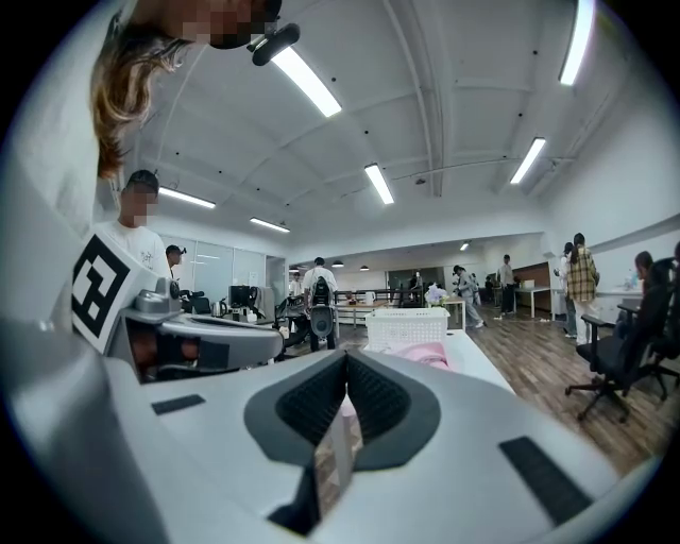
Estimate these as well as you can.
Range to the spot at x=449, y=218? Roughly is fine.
12 feet

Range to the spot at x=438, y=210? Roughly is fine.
12 feet

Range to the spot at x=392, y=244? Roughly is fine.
14 feet

